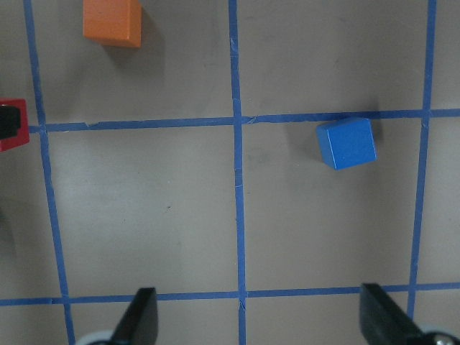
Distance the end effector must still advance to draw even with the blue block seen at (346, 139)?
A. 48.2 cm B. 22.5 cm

B. 22.5 cm

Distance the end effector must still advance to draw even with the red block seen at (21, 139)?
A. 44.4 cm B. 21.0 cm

B. 21.0 cm

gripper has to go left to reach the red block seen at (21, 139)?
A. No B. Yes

B. Yes

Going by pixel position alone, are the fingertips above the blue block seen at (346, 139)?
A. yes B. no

B. no

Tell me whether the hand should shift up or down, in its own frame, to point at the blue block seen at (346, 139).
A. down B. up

B. up

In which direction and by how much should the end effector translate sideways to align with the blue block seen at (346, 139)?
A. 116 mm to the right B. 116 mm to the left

A. 116 mm to the right

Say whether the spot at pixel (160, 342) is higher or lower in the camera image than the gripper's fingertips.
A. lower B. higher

A. lower

